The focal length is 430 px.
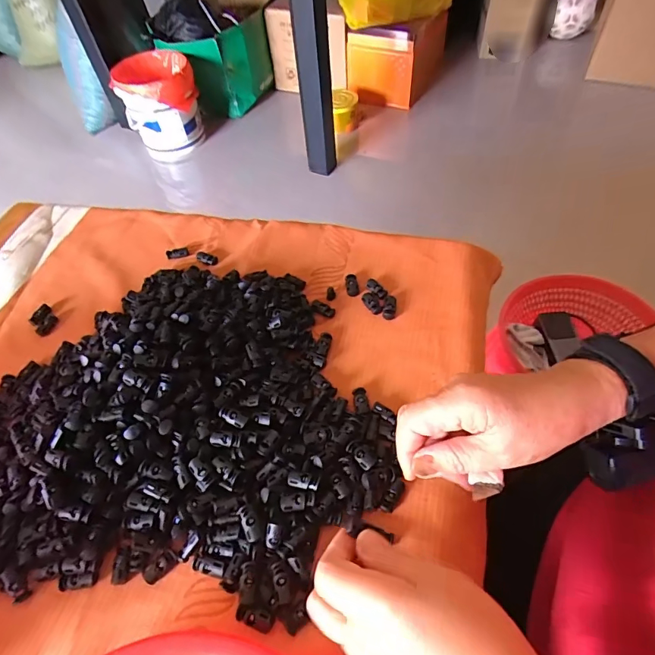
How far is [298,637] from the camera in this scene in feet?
1.00

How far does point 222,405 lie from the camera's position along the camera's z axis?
1.281ft

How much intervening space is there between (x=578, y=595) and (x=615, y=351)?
0.17m

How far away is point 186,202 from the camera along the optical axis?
1746mm

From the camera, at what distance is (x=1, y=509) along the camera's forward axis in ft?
1.16

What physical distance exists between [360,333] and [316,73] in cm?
100.6

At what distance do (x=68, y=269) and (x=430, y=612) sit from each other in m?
0.56

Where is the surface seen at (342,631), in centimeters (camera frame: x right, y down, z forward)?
(0.8, 17.1, 24.4)

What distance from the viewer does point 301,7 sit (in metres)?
1.06

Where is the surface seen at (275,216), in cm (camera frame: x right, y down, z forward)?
(-22.9, -49.0, 191.7)

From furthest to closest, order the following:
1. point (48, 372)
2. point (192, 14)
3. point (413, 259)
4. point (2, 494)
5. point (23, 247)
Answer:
point (192, 14)
point (23, 247)
point (413, 259)
point (48, 372)
point (2, 494)

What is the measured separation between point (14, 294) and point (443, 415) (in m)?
0.55

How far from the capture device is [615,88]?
6.095 feet

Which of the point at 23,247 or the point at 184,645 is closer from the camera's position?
the point at 184,645

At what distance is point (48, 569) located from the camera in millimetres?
343

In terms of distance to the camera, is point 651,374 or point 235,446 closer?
point 651,374

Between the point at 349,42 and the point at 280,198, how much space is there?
24.31 inches

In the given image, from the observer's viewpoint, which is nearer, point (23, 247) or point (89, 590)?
point (89, 590)

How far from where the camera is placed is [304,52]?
116.2 cm

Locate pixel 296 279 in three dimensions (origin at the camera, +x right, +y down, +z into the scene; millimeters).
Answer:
(-36, -56, 508)

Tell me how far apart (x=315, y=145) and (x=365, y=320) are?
109.2 centimetres

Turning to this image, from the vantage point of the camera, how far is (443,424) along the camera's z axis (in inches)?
11.33

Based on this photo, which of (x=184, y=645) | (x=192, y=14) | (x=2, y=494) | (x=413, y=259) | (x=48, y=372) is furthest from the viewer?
(x=192, y=14)
